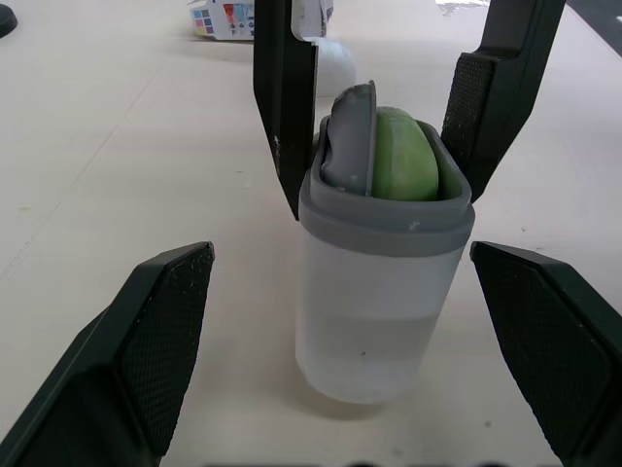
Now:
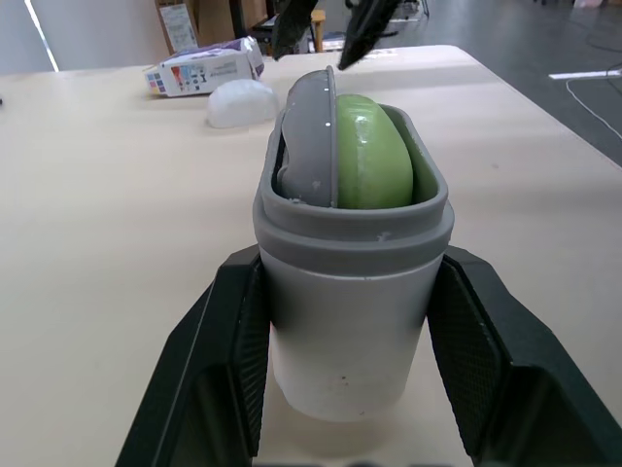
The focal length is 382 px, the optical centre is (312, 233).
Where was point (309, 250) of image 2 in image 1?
moved
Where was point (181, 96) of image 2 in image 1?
[231, 41]
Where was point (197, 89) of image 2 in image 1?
[252, 35]
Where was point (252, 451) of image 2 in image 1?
on the gripper
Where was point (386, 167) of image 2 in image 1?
moved
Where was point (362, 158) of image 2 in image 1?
moved
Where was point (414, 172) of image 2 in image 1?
on the gripper
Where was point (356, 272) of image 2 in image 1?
moved
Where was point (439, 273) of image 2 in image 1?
on the gripper
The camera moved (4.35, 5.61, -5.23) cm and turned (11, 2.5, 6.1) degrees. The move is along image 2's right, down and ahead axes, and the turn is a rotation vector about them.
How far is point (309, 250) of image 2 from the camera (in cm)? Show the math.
Match in image 1: it moved, so can't triangulate
Estimated depth ≈ 6.8 cm
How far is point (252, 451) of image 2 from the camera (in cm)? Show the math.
Match in image 1: it moves with the camera, so can't triangulate
Estimated depth ≈ 7.5 cm
